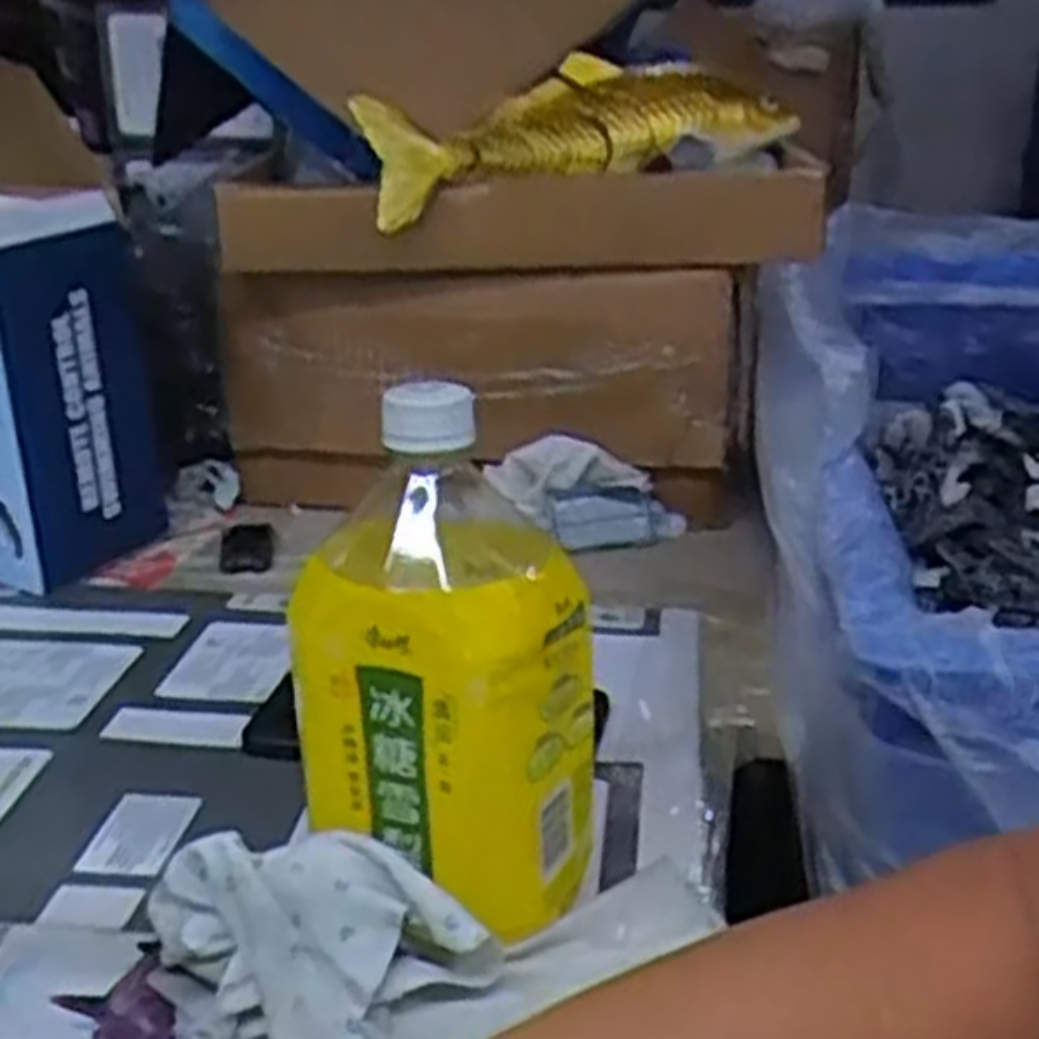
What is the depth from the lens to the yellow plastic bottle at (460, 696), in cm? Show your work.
Edges: (463, 385), (499, 939)
Physical size across the view ≈ 20.0 cm
Apparent size = √((499 − 463)² + (939 − 385)²) = 555 px
Focal length ≈ 1320 px
Depth = focal length × physical size ÷ apparent size = 1320 × 20.0 ÷ 555 = 47.6 cm
